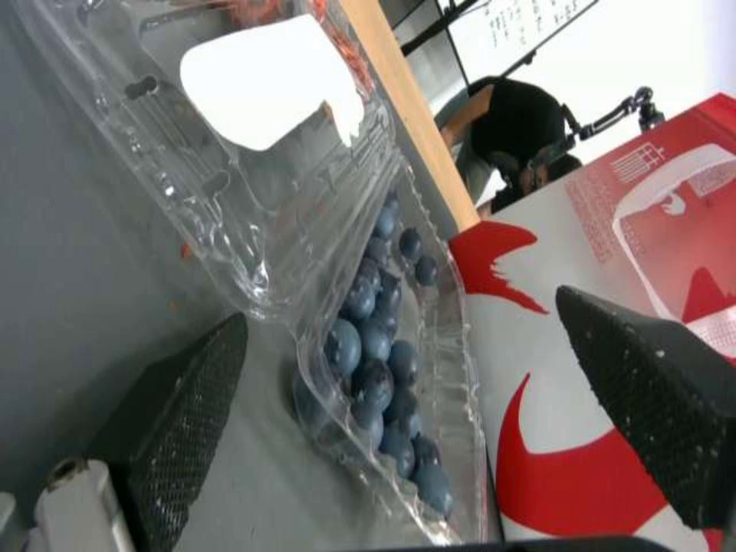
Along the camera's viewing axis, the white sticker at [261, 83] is 136 mm out.
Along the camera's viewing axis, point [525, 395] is 334 mm out.
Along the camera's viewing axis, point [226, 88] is 121 mm out.
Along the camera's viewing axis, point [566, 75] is 2704 mm out.
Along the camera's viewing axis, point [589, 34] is 2528 mm out.
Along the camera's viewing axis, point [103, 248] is 98 mm out.
